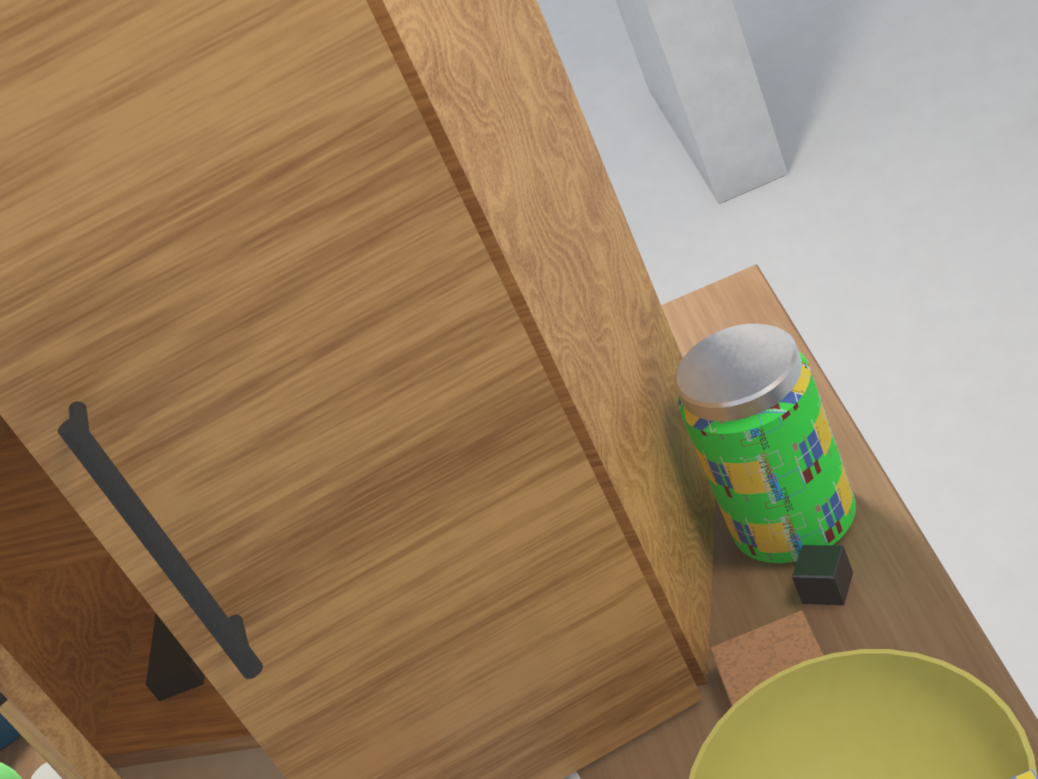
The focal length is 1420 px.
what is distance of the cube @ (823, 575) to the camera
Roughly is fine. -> 87 centimeters.
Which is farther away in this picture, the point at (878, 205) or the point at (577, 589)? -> The point at (878, 205).
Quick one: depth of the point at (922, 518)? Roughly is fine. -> 220 centimeters.
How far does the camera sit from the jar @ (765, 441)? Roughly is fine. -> 86 centimeters.
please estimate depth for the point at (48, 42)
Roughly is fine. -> 57 centimeters.
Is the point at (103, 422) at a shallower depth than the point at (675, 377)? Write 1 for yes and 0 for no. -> 1
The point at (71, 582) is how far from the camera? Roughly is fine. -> 105 centimeters.
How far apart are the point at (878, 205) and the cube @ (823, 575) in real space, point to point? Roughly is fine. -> 215 centimeters.
